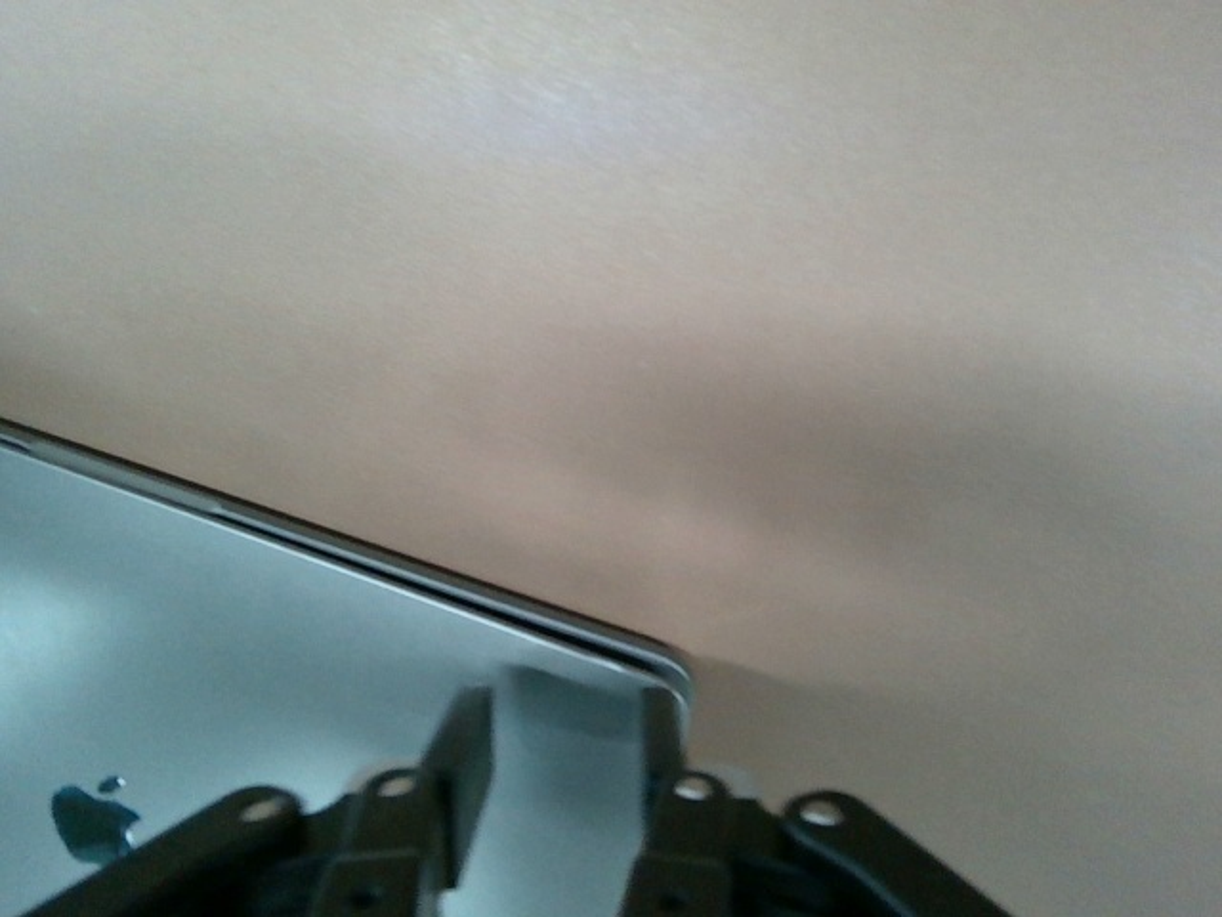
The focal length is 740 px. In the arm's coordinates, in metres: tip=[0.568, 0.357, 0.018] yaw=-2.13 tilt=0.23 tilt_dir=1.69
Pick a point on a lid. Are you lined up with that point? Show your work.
Lid: at (230, 669)
Where the gripper would land: (578, 701)
Gap right in the image ≈ -0.092 m
Gap up in the image ≈ -0.001 m
Image right, in the arm's axes = (cos(yaw), sin(yaw)) = (cos(-2.13), sin(-2.13)) = (-0.531, -0.848)
Image up, in the arm's axes = (-sin(yaw), cos(yaw)) = (0.848, -0.531)
Move = gap right × image right + gap up × image up = -0.092 × (-0.531, -0.848) + (-0.001) × (0.848, -0.531) = (0.048, 0.079) m
Goal = tip + move = (0.568, 0.357) + (0.048, 0.079) = (0.616, 0.436) m
Length of the move = √(0.048² + 0.079²) = 0.092 m
Lined up (within 0.02 m)? 0.092 ≥ 0.02, so no
